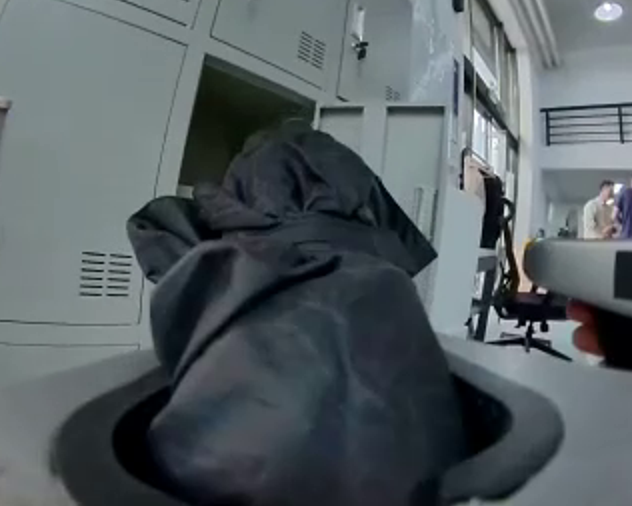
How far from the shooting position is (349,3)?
0.537 m

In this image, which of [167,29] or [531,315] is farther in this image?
[531,315]

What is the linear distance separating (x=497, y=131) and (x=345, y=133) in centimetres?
375.0

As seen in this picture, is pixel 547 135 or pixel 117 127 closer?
pixel 117 127

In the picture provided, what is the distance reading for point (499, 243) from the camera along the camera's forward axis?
1.927m

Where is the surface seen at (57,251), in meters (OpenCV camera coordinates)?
(-0.319, 0.014, 0.308)

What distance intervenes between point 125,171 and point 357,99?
0.500m

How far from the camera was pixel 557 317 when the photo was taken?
1.718 metres

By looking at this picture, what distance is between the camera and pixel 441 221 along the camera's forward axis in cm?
47.0

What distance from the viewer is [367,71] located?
2.020 feet

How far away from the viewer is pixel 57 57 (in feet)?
0.797

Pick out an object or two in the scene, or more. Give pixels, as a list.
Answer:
- umbrella [305,383]

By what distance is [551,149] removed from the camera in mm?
4070

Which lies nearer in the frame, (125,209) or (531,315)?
(125,209)

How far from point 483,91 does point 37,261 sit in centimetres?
374.3

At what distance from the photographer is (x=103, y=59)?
28.1 cm

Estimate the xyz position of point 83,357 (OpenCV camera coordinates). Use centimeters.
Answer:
(-31.1, 15.9, 35.5)

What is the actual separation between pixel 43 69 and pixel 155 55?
152mm
